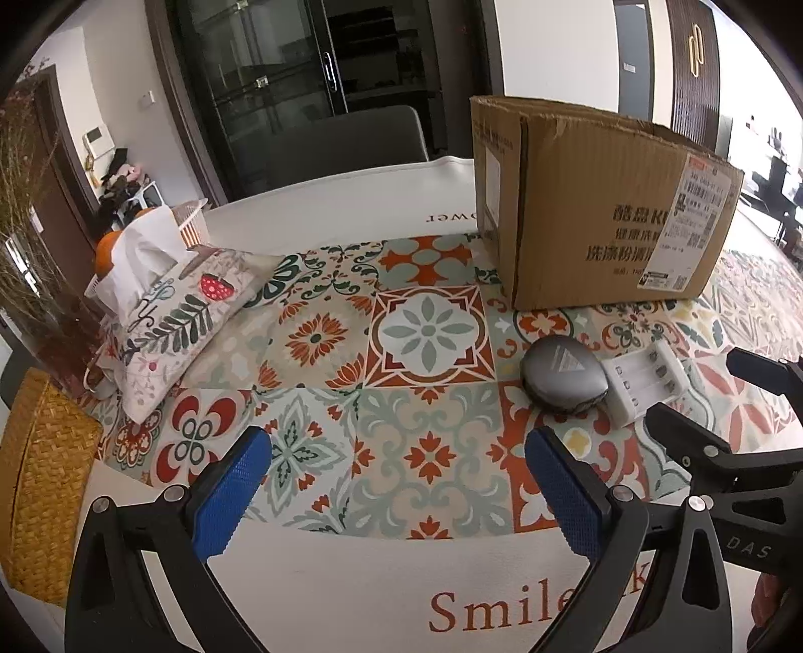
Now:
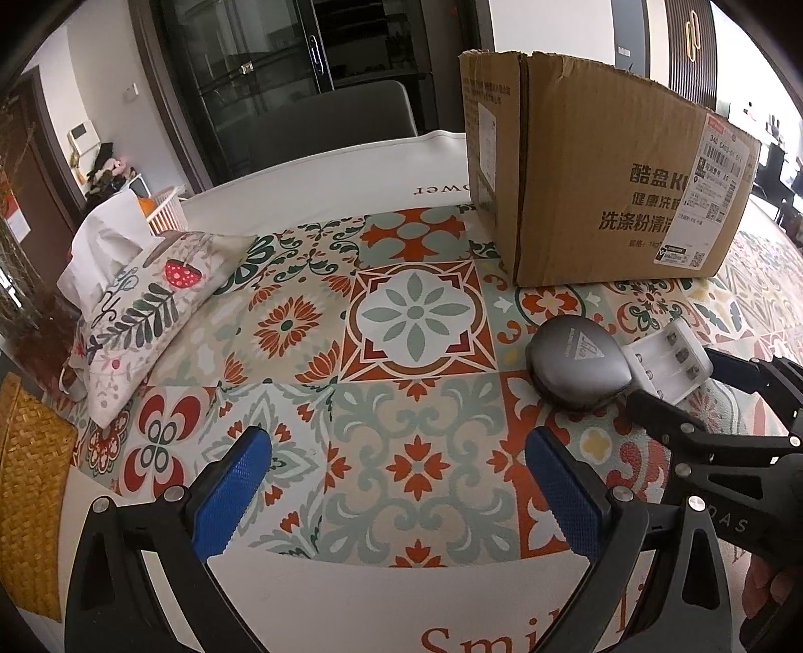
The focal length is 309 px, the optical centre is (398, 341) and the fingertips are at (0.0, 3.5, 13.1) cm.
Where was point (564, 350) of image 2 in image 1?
[550, 364]
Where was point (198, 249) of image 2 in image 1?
[231, 266]
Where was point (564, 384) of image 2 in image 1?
[552, 391]
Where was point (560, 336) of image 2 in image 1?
[548, 352]
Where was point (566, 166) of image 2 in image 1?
[557, 211]
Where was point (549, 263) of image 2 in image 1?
[541, 291]
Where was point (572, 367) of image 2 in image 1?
[559, 378]
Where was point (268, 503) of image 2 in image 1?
[301, 488]
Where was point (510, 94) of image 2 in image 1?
[512, 149]
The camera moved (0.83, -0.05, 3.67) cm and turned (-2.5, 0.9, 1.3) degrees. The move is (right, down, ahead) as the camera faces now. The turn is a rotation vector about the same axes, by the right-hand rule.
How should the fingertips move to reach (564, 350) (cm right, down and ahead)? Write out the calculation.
Match in image 1: (550, 364)
Lens distortion: large, but it mostly cancels out here
With the camera's turn undone = (550, 364) rotated by (2.5, -0.9, -1.3) degrees = (544, 347)
Shift in x = 544 - 564 = -20 px
Pixels from centre = 544 - 398 = 146 px
Depth = (focal length · move right - pixels from centre · move ahead) / shift = (309 · 0.83 - 146 · 3.67) / (-20) = (256.47 - 535.82) / (-20) = -279.35 / (-20) = 14.0 cm
Right of the camera ≈ 8.4 cm
Down from the camera ≈ 0.5 cm
Offset = (right, down, depth) - fingertips = (8.4, 0.5, 14.0) - (0.0, 3.5, 13.1) = (8.4, -3.0, 0.9) cm
Between the fingers? no
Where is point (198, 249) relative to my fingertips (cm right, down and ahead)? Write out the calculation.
Match in image 1: (231, 266)
Lens distortion: too large to triangulate
Estimated depth ≈ 23.3 cm
Right of the camera ≈ -18.4 cm
Down from the camera ≈ -8.5 cm
Offset = (right, down, depth) - fingertips = (-18.4, -8.5, 23.3) - (0.0, 3.5, 13.1) = (-18.4, -12.0, 10.2) cm
Between the fingers? no
